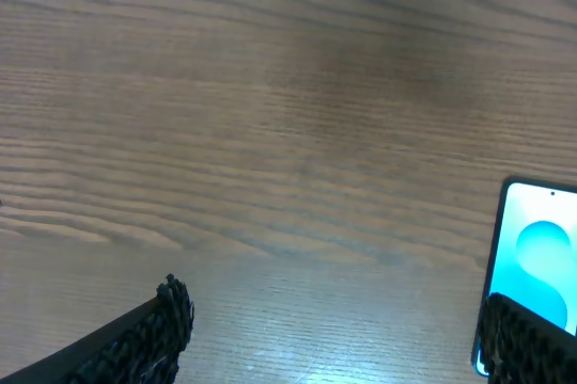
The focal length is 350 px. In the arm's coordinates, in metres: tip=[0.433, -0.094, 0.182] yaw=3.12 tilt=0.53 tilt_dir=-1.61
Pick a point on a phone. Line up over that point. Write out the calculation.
Phone: pixel (547, 217)
Spot straight below the gripper: (330, 250)
Gap right in the image: about 0.172 m
Gap up in the image: about 0.029 m
Image right, in the arm's axes = (cos(yaw), sin(yaw)) = (cos(3.12), sin(3.12)) = (-1.000, 0.022)
Image up, in the arm's axes = (-sin(yaw), cos(yaw)) = (-0.022, -1.000)
Move = gap right * image right + gap up * image up = 0.172 * (-1.000, 0.022) + 0.029 * (-0.022, -1.000) = (-0.173, -0.025) m
New position = tip + move = (0.433, -0.094) + (-0.173, -0.025) = (0.260, -0.119) m
Length of the move = sqrt((-0.173)^2 + (-0.025)^2) = 0.175 m
Lined up before the move (within 0.02 m)? 0.175 >= 0.02, so no
